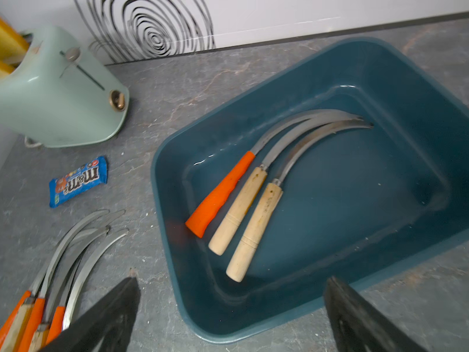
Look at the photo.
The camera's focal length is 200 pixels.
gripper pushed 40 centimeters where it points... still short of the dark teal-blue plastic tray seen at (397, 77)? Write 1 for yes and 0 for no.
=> 0
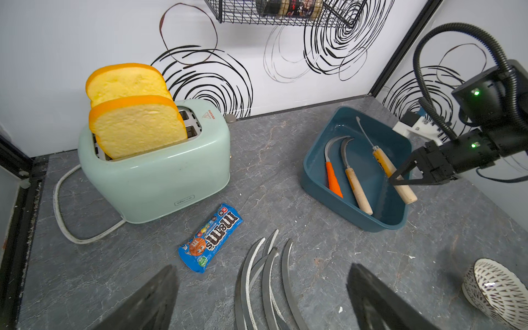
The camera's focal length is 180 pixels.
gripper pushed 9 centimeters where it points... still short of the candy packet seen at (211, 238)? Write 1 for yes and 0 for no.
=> 1
